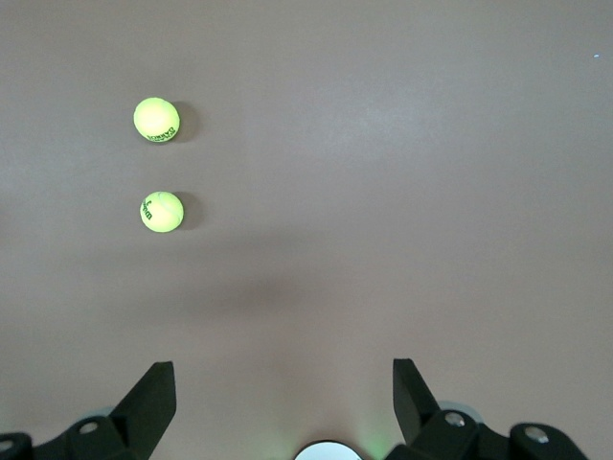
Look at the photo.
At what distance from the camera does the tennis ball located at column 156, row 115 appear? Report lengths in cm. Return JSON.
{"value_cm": 56.4}
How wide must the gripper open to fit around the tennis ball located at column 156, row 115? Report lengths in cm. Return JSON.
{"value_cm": 6.6}
